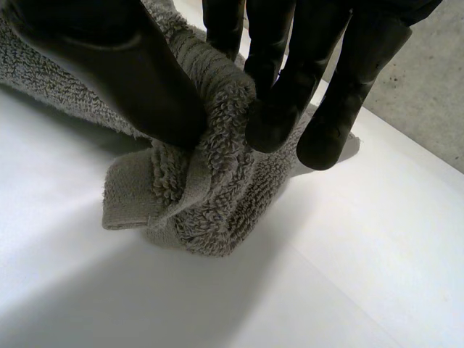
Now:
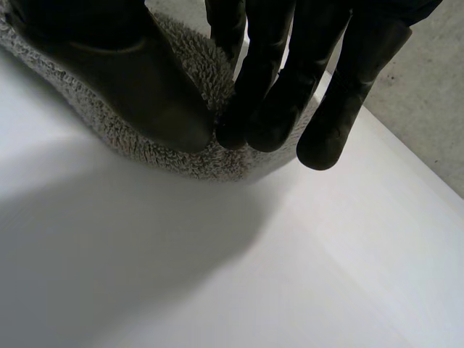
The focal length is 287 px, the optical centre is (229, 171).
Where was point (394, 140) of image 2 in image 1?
[407, 142]
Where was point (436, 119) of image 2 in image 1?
[449, 115]
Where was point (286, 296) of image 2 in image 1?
[286, 335]
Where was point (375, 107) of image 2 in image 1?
[382, 111]
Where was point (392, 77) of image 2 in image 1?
[395, 79]
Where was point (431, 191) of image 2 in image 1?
[454, 191]
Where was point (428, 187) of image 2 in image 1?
[449, 188]
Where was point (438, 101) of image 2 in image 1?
[447, 96]
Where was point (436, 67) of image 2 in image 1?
[439, 62]
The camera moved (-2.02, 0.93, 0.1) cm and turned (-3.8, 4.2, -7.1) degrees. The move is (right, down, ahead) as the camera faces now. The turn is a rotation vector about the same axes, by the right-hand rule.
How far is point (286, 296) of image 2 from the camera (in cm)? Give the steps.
Same point in image 1: (286, 335)
Lens distortion: small
Without the rotation = (286, 335) rotated by (3.8, -4.2, 7.1) degrees = (244, 314)
Disparity in x = 244 − 286 = -42 px
Pixels from centre = 244 − 229 = 15 px
Depth = (focal length × move right − pixels from centre × move ahead) ÷ disparity = (287 × (-2.02) − 15 × 0.1) ÷ (-42) = (-579.74 − 1.5) ÷ (-42) = -581.24 ÷ (-42) = 13.8 cm
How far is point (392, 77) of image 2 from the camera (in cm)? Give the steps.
Same point in image 1: (395, 79)
Lens distortion: small
Without the rotation = (395, 79) rotated by (3.8, -4.2, 7.1) degrees = (382, 82)
Disparity in x = 382 − 392 = -10 px
Pixels from centre = 382 − 229 = 153 px
Depth = (focal length × move right − pixels from centre × move ahead) ÷ disparity = (287 × (-2.02) − 153 × 0.1) ÷ (-10) = (-579.74 − 15.3) ÷ (-10) = -595.04 ÷ (-10) = 59.5 cm
